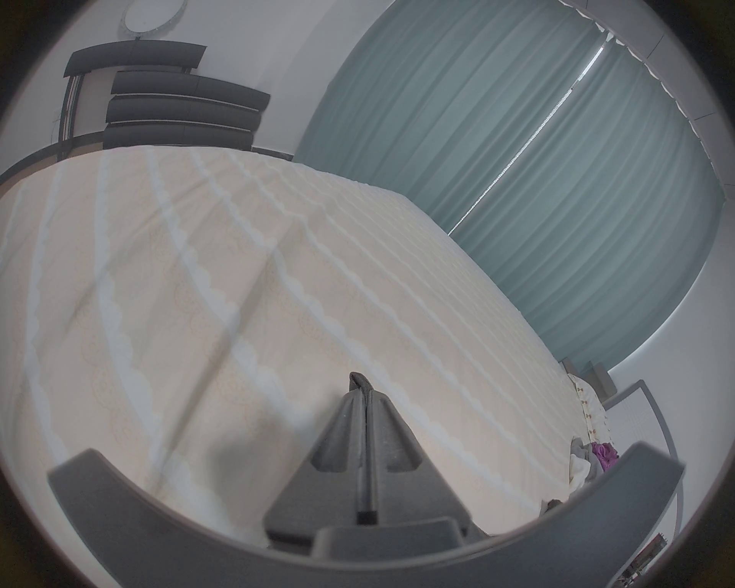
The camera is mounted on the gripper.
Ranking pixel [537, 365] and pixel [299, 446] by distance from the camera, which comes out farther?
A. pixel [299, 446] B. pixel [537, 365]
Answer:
B
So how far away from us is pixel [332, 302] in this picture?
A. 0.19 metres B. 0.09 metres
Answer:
A
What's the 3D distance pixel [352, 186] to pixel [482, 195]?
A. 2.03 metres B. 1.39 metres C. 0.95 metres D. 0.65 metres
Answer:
C
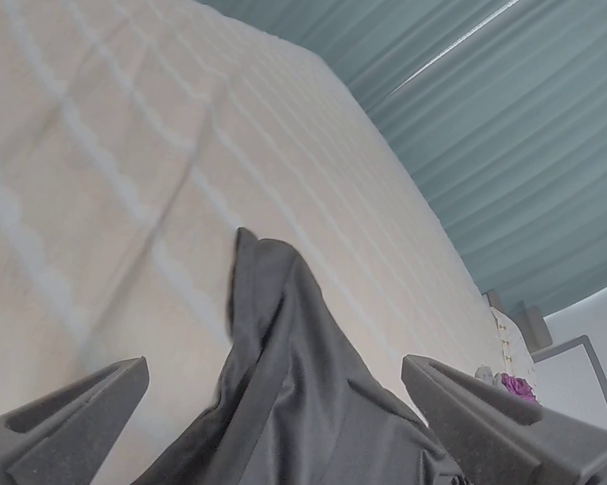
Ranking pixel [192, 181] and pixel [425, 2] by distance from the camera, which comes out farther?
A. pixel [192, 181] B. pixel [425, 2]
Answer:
B
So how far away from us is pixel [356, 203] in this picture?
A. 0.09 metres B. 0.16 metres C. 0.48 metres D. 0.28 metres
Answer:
C
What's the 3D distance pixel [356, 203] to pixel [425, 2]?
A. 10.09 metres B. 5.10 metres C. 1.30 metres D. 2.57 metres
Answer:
C
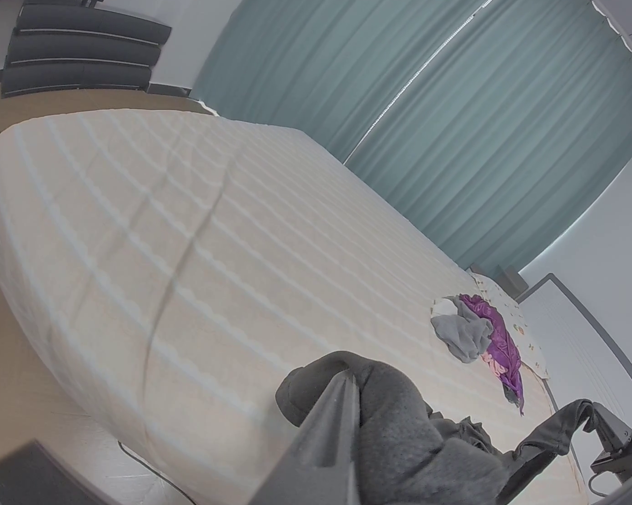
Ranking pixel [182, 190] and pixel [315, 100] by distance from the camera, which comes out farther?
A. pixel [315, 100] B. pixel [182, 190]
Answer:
A
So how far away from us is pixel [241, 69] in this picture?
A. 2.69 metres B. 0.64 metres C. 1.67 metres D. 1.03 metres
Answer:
C
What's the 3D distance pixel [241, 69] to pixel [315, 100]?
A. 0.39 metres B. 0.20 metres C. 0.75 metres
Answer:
C
